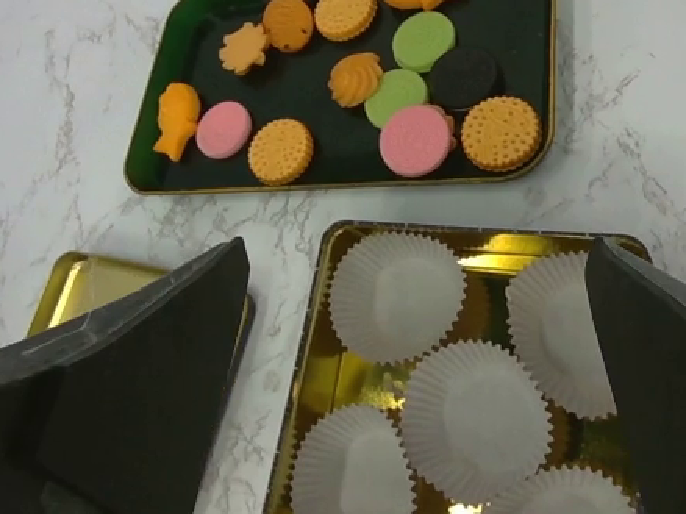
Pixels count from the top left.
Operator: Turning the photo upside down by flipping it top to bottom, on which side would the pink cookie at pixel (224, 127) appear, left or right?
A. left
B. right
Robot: A
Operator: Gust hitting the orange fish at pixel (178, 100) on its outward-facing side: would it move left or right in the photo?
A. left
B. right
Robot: B
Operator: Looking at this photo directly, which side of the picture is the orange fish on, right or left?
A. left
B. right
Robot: A
